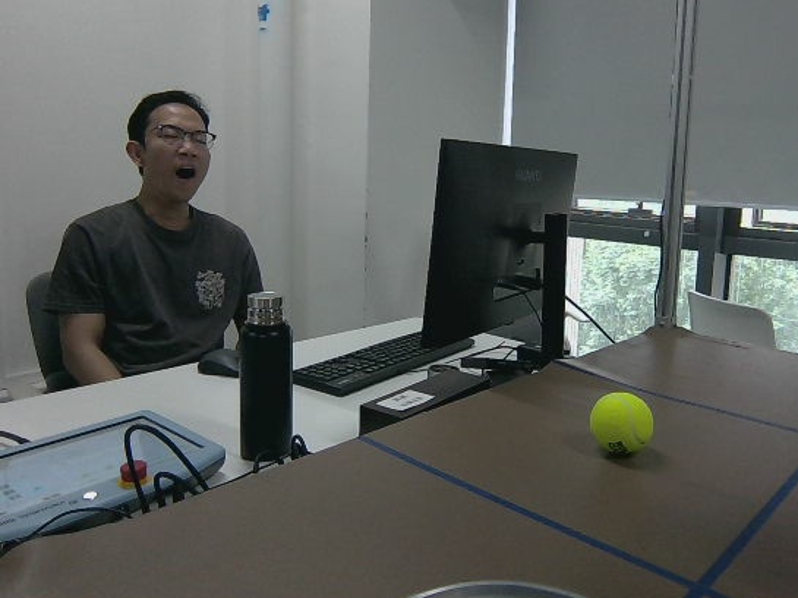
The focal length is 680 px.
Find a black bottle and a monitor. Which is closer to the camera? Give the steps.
Black bottle: pixel (265, 333), depth: about 91.1 cm
Monitor: pixel (495, 271), depth: about 115.9 cm
Comparison: 91.1 < 115.9
Closer: black bottle
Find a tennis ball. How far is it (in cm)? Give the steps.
Pixel: (620, 418)
Endpoints: (590, 422), (652, 422)
Size in pixels = 652 - 590 = 62 px
Physical size: about 6.6 cm
Distance from the camera = focal length * physical size / size in pixels = 680 * 6.6 / 62 = 72.4 cm
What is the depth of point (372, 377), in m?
1.255
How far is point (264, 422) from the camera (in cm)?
92.3
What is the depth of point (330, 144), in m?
2.519
